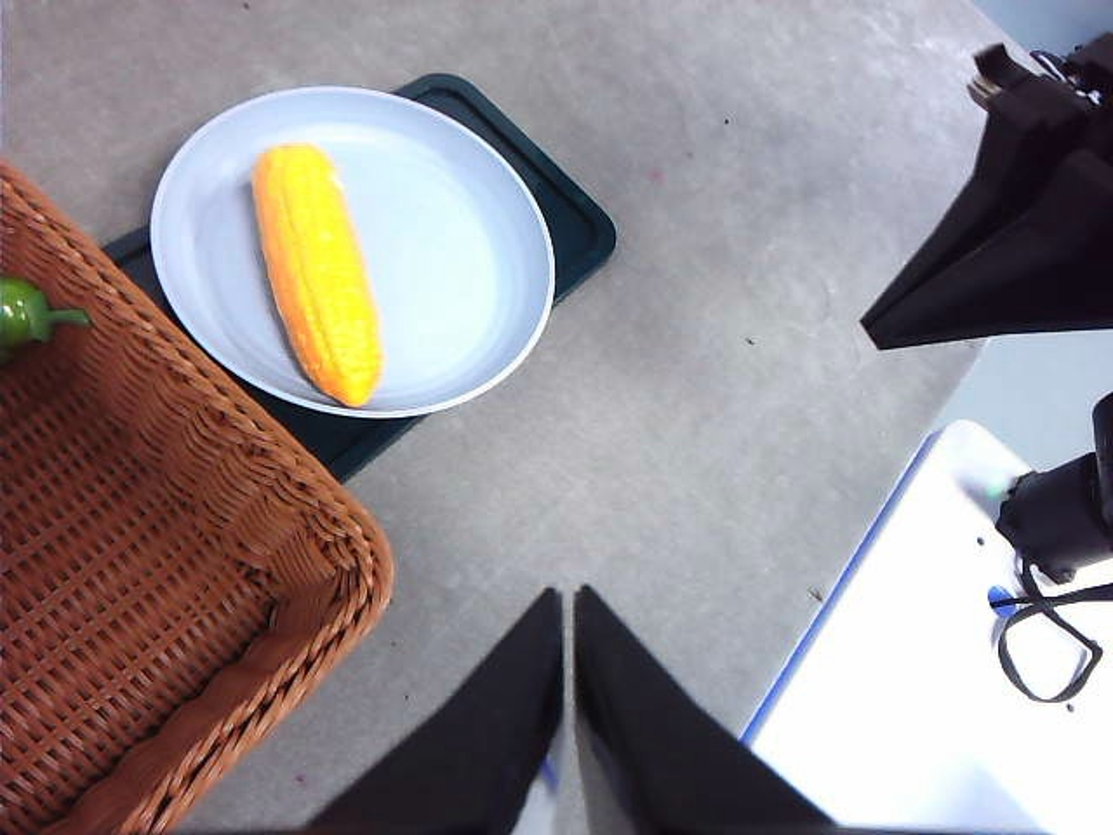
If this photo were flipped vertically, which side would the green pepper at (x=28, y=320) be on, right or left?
Left

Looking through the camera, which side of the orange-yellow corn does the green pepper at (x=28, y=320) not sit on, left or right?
Right

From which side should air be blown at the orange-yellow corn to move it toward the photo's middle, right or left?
Left

